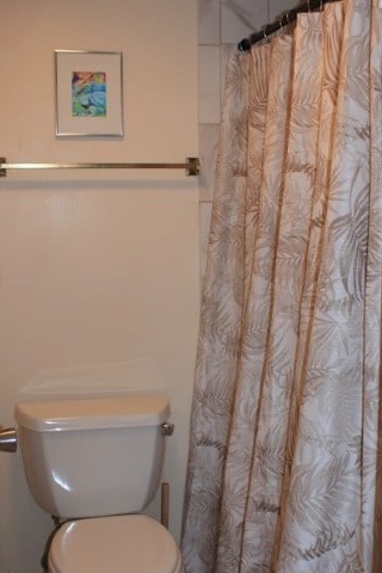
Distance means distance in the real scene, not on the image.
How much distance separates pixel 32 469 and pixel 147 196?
0.99m

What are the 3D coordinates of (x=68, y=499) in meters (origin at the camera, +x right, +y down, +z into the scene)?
(-0.39, 0.69, 2.13)

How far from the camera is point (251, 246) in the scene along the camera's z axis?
6.68 feet

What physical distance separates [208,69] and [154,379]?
3.65 feet

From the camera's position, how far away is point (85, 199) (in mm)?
2278

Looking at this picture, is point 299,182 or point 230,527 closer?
point 299,182

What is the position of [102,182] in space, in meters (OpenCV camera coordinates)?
(-0.30, -0.36, 2.28)

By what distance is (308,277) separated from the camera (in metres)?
1.60

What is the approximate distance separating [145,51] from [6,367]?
118 centimetres

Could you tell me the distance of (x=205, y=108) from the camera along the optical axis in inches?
91.5

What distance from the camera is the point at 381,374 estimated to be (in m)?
1.40

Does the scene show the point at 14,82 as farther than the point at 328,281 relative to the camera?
Yes

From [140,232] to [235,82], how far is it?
0.60 m

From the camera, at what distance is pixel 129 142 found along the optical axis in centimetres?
229

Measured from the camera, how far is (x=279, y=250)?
176 cm

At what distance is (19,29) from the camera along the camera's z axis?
220 centimetres

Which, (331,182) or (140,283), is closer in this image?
(331,182)

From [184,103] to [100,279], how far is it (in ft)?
2.24

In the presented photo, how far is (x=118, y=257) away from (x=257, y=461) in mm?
889

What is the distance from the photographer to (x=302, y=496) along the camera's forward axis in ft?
4.97

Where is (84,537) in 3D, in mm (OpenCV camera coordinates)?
(-320, 755, 1969)
